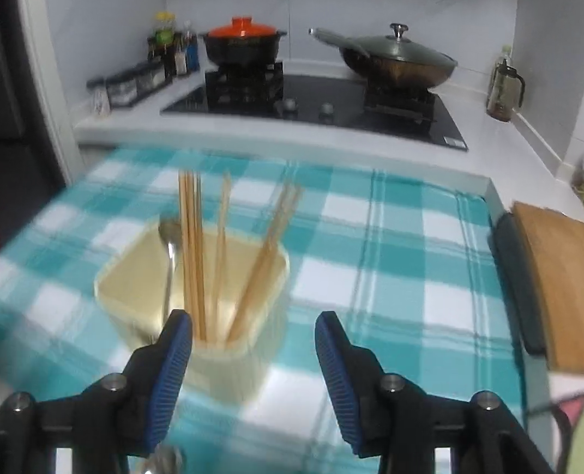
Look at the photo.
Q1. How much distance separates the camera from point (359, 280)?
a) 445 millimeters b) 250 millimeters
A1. a)

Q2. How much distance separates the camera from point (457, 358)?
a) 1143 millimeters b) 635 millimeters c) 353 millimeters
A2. c)

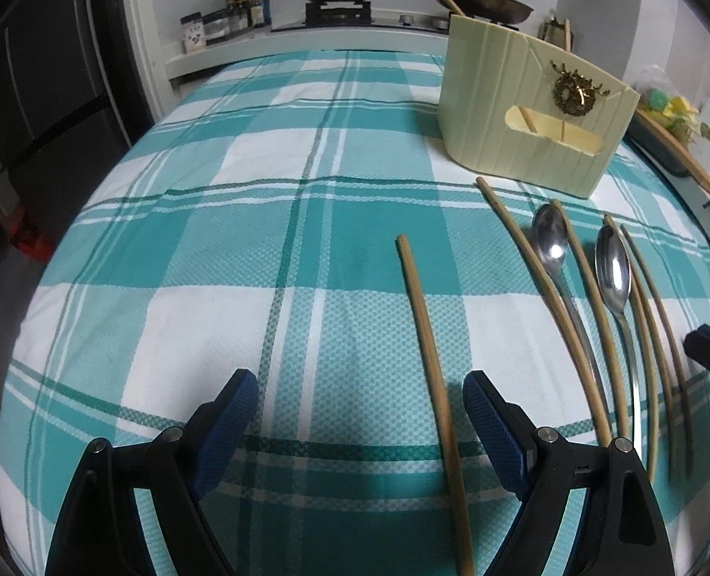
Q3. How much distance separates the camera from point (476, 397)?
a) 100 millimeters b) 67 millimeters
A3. a)

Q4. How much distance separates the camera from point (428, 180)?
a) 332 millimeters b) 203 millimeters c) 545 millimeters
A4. b)

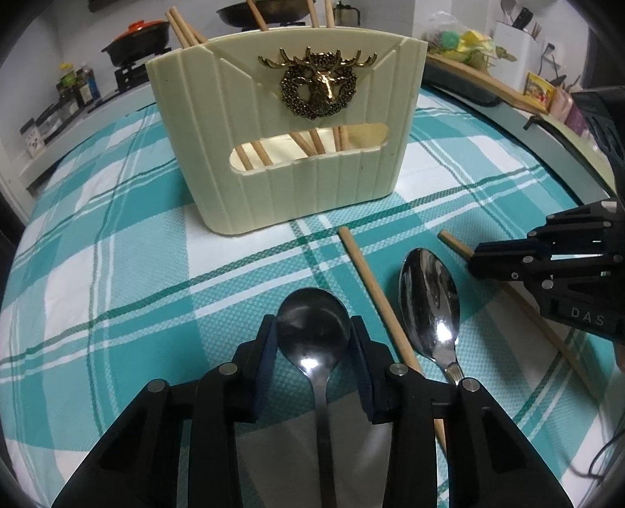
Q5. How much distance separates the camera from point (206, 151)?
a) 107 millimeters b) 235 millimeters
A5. a)

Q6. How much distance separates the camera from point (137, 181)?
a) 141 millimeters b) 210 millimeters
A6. b)

